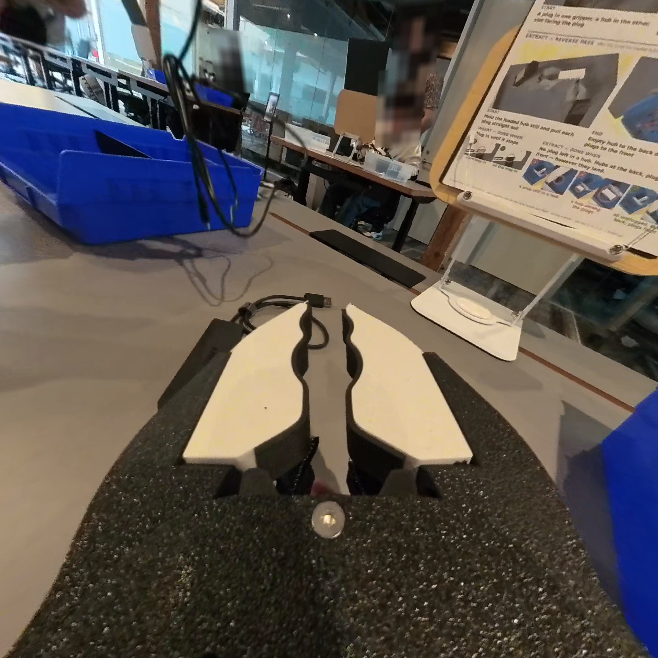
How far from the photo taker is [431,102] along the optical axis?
103.91 inches

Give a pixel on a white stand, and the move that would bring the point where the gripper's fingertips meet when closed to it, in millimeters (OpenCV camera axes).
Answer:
(470, 320), offset (231, -3, 309)

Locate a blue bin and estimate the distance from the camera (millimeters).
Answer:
(142, 185), 337 millimeters

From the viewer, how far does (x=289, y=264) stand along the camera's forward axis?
1.469 ft

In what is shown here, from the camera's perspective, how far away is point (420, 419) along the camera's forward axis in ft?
0.23

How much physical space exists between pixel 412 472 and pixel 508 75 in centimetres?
54.4

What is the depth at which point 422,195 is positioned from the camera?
176.5 cm

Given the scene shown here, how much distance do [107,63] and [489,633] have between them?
732.3 cm

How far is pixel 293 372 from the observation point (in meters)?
0.09

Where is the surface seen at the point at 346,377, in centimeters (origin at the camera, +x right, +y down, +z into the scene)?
(1.7, 4.8, 27.2)

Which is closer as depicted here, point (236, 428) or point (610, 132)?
point (236, 428)

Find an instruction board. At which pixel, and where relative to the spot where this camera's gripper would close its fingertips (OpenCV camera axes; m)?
[570, 124], offset (0.310, -0.253, 0.212)

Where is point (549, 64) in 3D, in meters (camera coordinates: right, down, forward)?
(0.286, -0.343, 0.358)

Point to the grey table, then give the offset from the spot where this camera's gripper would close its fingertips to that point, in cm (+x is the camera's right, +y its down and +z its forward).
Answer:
(107, 338), offset (-18.5, 1.8, 8.8)

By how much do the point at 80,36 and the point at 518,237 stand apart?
7.43 metres

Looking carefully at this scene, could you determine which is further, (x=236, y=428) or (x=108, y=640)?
(x=236, y=428)

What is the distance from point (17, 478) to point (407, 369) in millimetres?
206

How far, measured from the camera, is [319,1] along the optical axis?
3669 millimetres

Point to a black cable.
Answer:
(194, 142)

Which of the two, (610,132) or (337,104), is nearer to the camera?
(610,132)

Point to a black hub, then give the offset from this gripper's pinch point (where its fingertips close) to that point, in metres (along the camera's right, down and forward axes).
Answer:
[210, 345], offset (-0.105, 0.025, 0.101)

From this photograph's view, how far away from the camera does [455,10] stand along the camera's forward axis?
2.96 metres

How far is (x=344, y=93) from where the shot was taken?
1.75 metres
